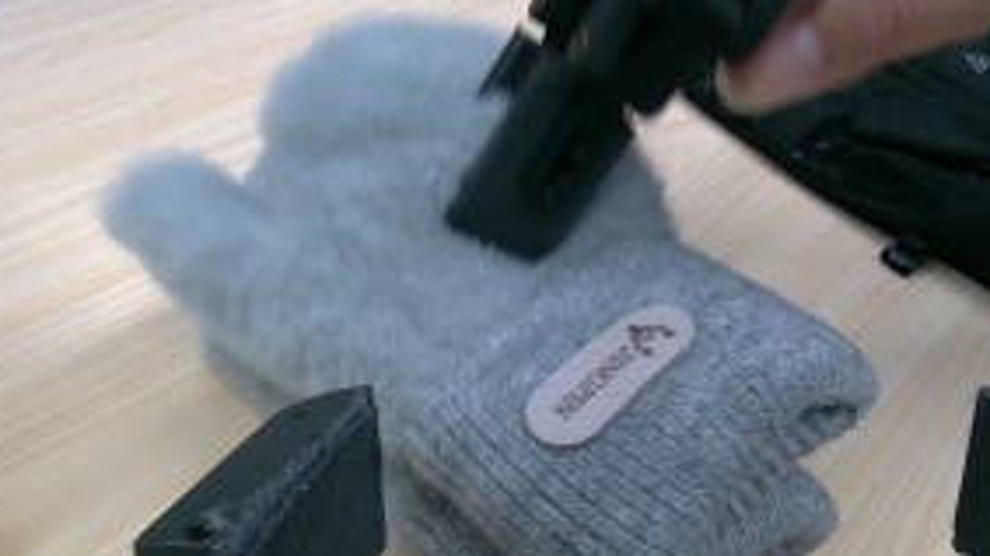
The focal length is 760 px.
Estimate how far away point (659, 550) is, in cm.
12.7
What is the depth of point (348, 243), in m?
0.163
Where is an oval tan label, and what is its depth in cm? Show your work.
Location: (582, 396)
Endpoints: (540, 438), (671, 307)
Size in the image = sqrt((671 - 540)^2 + (438 - 307)^2) = 185 px
True size: about 3.6 cm
Distance from the camera = focal length * true size / size in the image = 760 * 3.6 / 185 = 14.8 cm
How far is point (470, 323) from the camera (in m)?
0.152
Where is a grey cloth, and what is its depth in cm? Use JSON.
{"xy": [603, 540], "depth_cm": 12.9}
